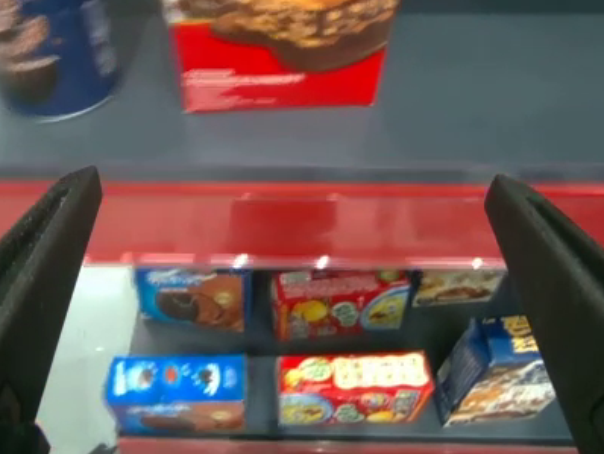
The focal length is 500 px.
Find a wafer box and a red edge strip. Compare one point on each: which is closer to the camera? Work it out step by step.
Wafer box: pixel (278, 3), depth ≈ 19.6 cm
Red edge strip: pixel (198, 223), depth ≈ 21.6 cm
Compare the depths: 19.6 < 21.6
Closer to the camera: wafer box
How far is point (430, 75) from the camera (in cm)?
24.8
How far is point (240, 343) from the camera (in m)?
0.538
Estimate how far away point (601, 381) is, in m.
0.084
